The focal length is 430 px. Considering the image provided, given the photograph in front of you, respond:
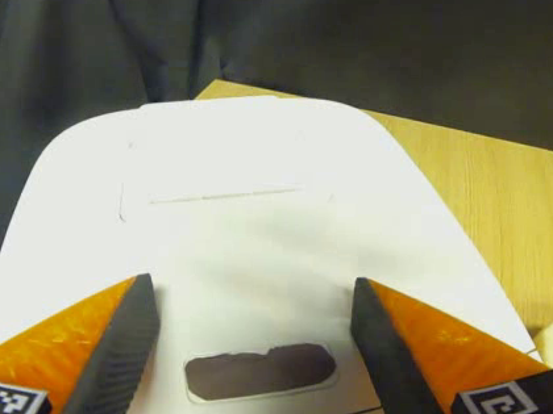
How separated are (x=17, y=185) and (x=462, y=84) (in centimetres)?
67.1

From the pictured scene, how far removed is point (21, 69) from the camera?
48.4 cm

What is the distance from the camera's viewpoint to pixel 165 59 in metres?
0.583

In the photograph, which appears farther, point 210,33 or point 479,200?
point 210,33

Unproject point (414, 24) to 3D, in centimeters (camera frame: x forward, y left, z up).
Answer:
(43.1, -16.6, 23.5)

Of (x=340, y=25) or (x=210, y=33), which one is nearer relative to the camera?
(x=340, y=25)

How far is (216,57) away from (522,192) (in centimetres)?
50.5

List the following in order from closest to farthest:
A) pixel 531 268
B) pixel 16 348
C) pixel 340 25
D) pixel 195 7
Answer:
1. pixel 16 348
2. pixel 531 268
3. pixel 340 25
4. pixel 195 7

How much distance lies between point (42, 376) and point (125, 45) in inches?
23.18

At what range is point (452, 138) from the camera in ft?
1.842

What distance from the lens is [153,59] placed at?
581 millimetres

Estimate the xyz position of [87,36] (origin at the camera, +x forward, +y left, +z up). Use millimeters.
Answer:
(519, 276, 273)

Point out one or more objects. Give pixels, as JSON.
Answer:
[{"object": "closed rice cooker", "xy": [253, 238]}]

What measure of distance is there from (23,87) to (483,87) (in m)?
0.636

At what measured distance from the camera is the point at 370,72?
524 millimetres

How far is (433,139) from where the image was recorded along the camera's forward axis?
0.564 metres

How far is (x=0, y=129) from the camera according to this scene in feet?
1.671

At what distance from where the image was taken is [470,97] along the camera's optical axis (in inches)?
19.80
